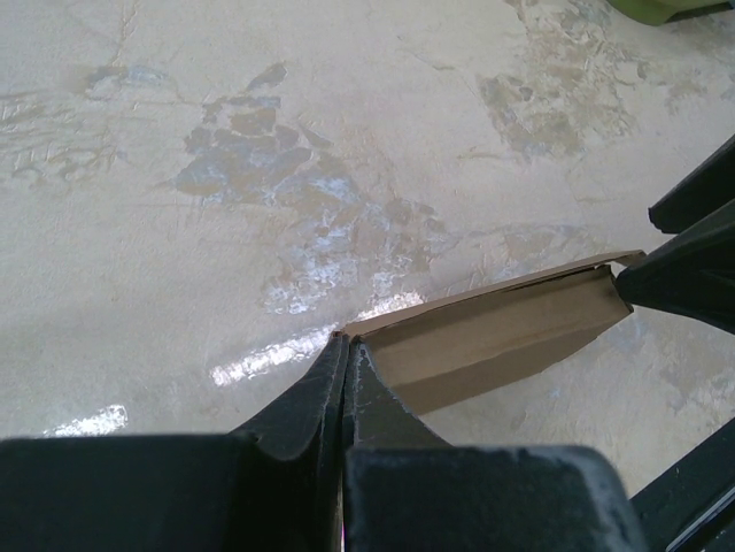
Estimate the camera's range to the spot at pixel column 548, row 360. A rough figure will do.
0.20 m
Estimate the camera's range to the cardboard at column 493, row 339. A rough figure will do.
0.17 m
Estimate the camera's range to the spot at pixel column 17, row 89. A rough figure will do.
0.24 m
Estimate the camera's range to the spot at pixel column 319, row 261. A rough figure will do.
0.26 m
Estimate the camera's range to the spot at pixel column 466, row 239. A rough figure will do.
0.29 m
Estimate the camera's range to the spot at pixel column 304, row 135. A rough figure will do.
0.28 m
